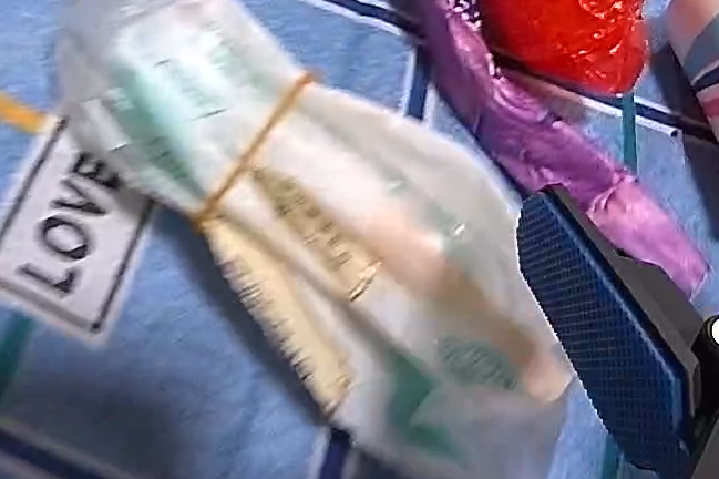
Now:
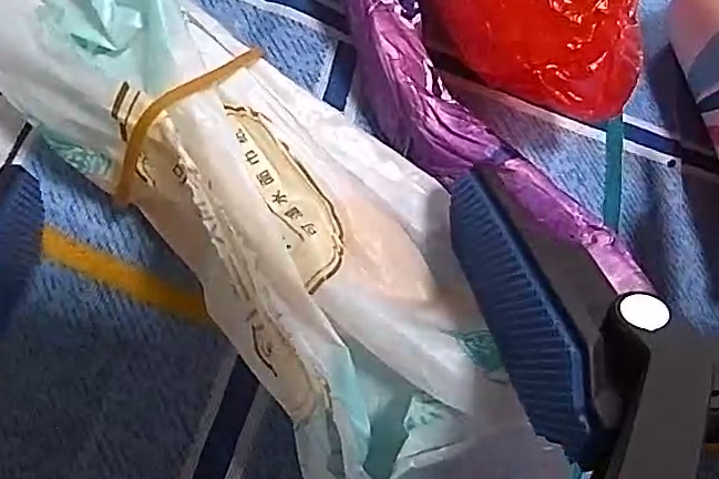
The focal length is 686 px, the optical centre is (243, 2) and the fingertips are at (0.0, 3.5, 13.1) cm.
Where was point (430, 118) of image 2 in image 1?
[496, 94]
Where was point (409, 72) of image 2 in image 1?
[478, 61]
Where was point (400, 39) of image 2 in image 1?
[469, 37]
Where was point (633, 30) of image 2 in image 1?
[640, 25]
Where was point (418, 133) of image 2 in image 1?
[487, 107]
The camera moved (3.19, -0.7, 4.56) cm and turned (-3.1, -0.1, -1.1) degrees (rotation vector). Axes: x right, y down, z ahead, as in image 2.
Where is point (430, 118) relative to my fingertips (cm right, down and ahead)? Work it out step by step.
Match in image 1: (496, 94)
Lens distortion: too large to triangulate
Estimated depth ≈ 13.9 cm
Right of the camera = (x − centre x) × depth ÷ focal length = (430 − 243) × 13.9 ÷ 686 = 3.8 cm
Down from the camera = (y − centre y) × depth ÷ focal length = (118 − 2) × 13.9 ÷ 686 = 2.4 cm
From the fingertips = (right, down, depth) − fingertips = (3.8, 2.4, 13.9) − (0.0, 3.5, 13.1) = (3.8, -1.1, 0.8) cm
Would closing now pinch that exact spot? maybe
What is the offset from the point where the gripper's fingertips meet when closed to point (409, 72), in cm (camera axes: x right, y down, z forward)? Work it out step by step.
Match in image 1: (478, 61)
Lens distortion: too large to triangulate
Estimated depth ≈ 14.4 cm
Right of the camera = (x − centre x) × depth ÷ focal length = (409 − 243) × 14.4 ÷ 686 = 3.5 cm
Down from the camera = (y − centre y) × depth ÷ focal length = (72 − 2) × 14.4 ÷ 686 = 1.5 cm
From the fingertips = (right, down, depth) − fingertips = (3.5, 1.5, 14.4) − (0.0, 3.5, 13.1) = (3.5, -2.0, 1.3) cm
Would closing now pinch that exact spot? no
